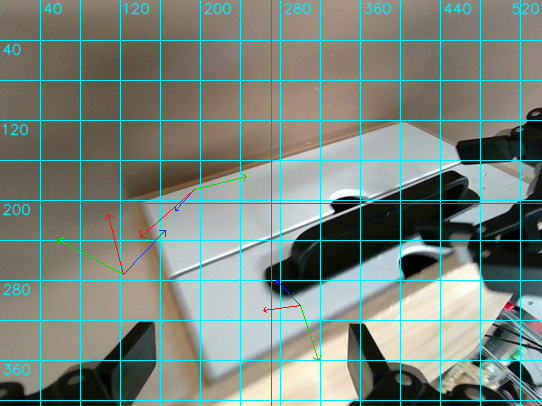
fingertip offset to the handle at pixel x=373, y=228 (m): 0.082 to the right; 0.040 up; 0.077 forward
